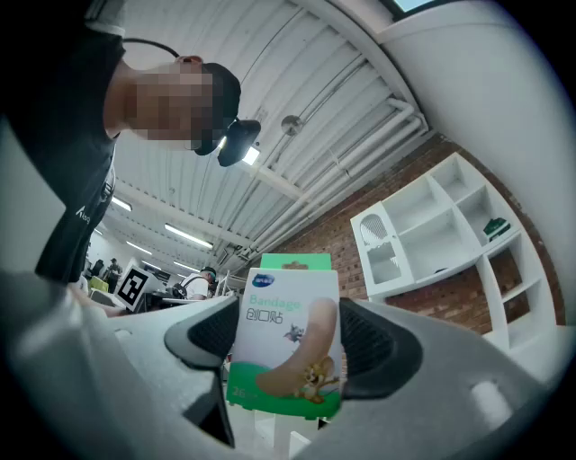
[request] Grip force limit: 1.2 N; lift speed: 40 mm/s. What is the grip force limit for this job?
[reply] 1.2 N
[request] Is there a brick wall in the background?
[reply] Yes, part of a brick wall is visible behind the white shelving.
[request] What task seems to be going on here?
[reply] Gripping a small bandage box
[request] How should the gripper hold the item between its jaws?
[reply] Gently, to avoid crushing the cardboard
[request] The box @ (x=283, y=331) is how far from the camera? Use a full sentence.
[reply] The depth of the box @ (x=283, y=331) is 7.8 cm.
